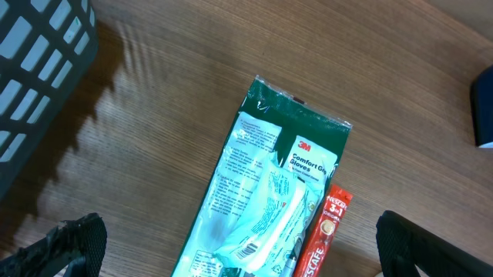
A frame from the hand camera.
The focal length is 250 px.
[request] Cropping steadily from the left border, which object starts losing pixels first: the printed barcode @ (249, 250) or the red Nescafe stick @ (340, 197)?
[reply] the printed barcode
[request] Is it true or false that the red Nescafe stick @ (340, 197) lies on the side of the printed barcode @ (249, 250) opposite the right?
[reply] false
